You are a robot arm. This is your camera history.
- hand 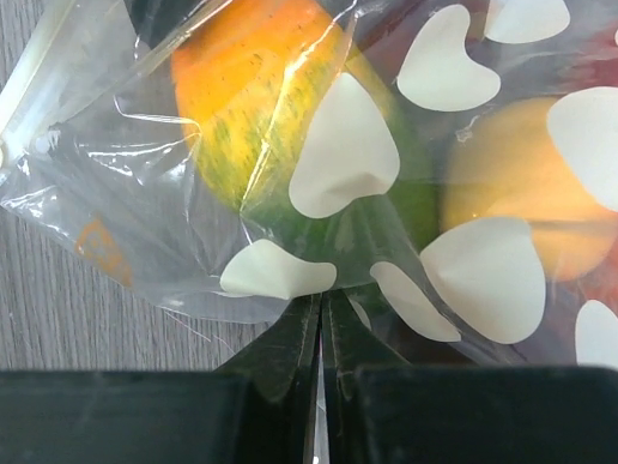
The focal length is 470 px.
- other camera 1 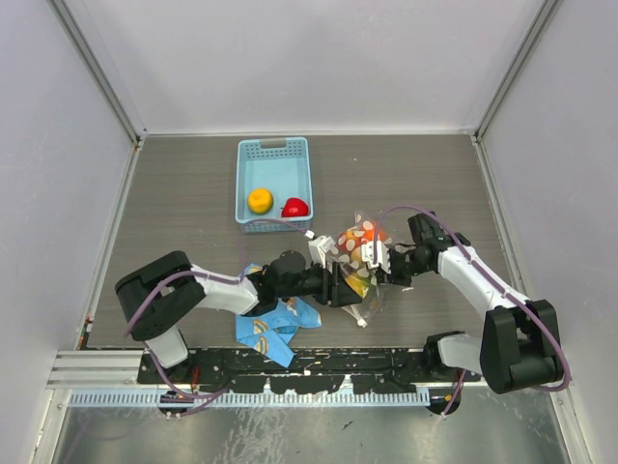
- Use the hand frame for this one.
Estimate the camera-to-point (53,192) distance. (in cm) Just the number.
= 18.7
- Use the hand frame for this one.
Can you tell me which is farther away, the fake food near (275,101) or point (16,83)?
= point (16,83)
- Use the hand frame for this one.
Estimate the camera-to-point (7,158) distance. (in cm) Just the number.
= 18.6
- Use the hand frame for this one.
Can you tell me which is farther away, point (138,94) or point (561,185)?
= point (138,94)
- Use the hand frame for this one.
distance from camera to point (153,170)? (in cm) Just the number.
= 17.0
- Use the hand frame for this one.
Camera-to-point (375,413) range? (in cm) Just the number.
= 3.9
